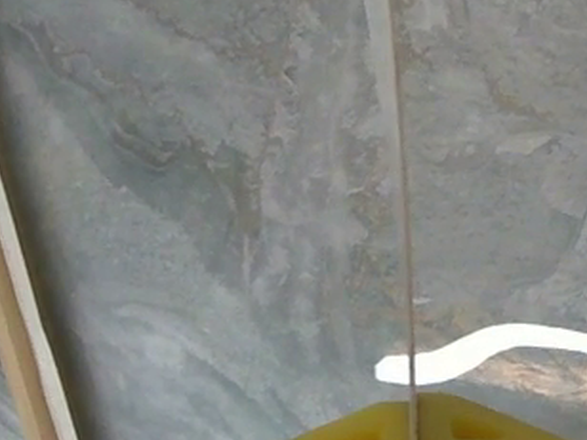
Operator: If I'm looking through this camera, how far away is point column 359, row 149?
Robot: 201 millimeters.
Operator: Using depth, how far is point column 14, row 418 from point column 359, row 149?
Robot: 279 millimeters.
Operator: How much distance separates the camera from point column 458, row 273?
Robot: 194 millimeters.
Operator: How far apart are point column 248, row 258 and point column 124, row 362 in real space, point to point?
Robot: 99 millimeters.
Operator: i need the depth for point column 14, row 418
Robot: 403 millimeters.
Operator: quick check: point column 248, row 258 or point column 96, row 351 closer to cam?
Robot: Point column 248, row 258.
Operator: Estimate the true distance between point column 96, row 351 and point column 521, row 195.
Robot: 213 millimeters.
